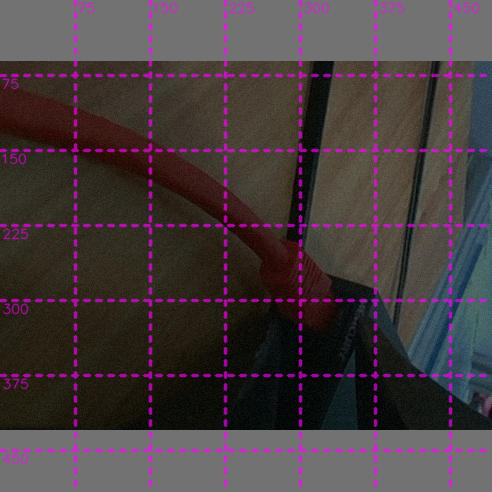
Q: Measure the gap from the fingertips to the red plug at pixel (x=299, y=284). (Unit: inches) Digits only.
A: 0.8
